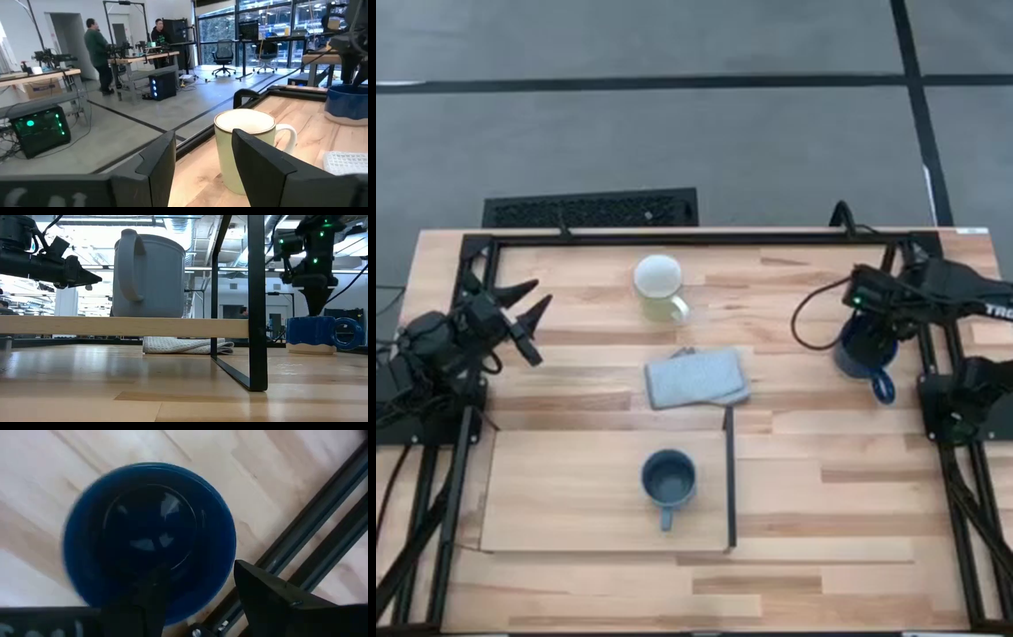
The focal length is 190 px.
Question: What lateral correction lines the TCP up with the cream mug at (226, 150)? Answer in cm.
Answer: About 5.2 cm to the right.

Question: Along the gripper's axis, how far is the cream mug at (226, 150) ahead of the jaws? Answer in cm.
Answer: Around 14.7 cm forward.

